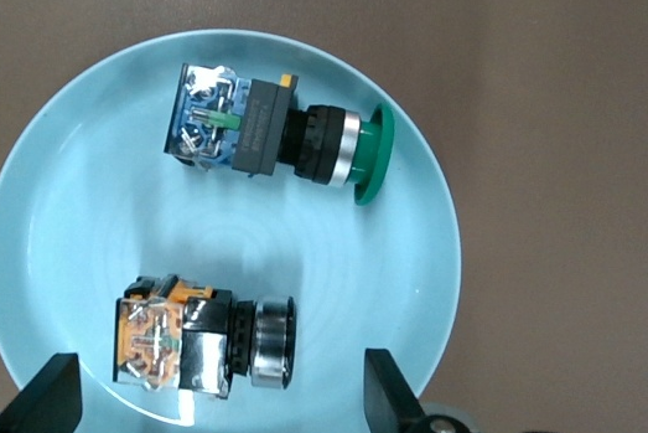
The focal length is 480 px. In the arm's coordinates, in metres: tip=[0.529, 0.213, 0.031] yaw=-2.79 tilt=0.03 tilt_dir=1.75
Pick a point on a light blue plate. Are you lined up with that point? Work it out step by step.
Light blue plate: at (29, 199)
Going straight down, the gripper lands at: (227, 345)
Error right in the image ≈ -0.080 m
Error up in the image ≈ 0.052 m
Image right, in the arm's axes = (cos(yaw), sin(yaw)) = (cos(-2.79), sin(-2.79)) = (-0.939, -0.344)
Image up, in the arm's axes = (-sin(yaw), cos(yaw)) = (0.344, -0.939)
Move = error right × image right + error up × image up = -0.080 × (-0.939, -0.344) + 0.052 × (0.344, -0.939) = (0.093, -0.021) m
Goal = tip + move = (0.529, 0.213) + (0.093, -0.021) = (0.622, 0.192) m
Distance to move = √(0.093² + (-0.021)²) = 0.095 m
Lined up (within 0.02 m)? 0.095 ≥ 0.02, so no
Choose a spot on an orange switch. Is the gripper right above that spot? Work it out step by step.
Orange switch: at (202, 341)
Going straight down, the gripper lands at: (227, 345)
Error right in the image ≈ -0.009 m
Error up in the image ≈ 0.001 m
Image right, in the arm's axes = (cos(yaw), sin(yaw)) = (cos(-2.79), sin(-2.79)) = (-0.939, -0.344)
Image up, in the arm's axes = (-sin(yaw), cos(yaw)) = (0.344, -0.939)
Move = error right × image right + error up × image up = -0.009 × (-0.939, -0.344) + 0.001 × (0.344, -0.939) = (0.009, 0.002) m
Goal = tip + move = (0.529, 0.213) + (0.009, 0.002) = (0.538, 0.215) m
Distance to move = √(0.009² + 0.002²) = 0.009 m
Lined up (within 0.02 m)? 0.009 < 0.02, so yes
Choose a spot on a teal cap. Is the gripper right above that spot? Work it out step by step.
Teal cap: at (374, 154)
Going straight down, the gripper lands at: (227, 345)
Error right in the image ≈ 0.054 m
Error up in the image ≈ 0.069 m
Image right, in the arm's axes = (cos(yaw), sin(yaw)) = (cos(-2.79), sin(-2.79)) = (-0.939, -0.344)
Image up, in the arm's axes = (-sin(yaw), cos(yaw)) = (0.344, -0.939)
Move = error right × image right + error up × image up = 0.054 × (-0.939, -0.344) + 0.069 × (0.344, -0.939) = (-0.027, -0.083) m
Goal = tip + move = (0.529, 0.213) + (-0.027, -0.083) = (0.502, 0.130) m
Distance to move = √((-0.027)² + (-0.083)²) = 0.087 m
Lined up (within 0.02 m)? 0.087 ≥ 0.02, so no
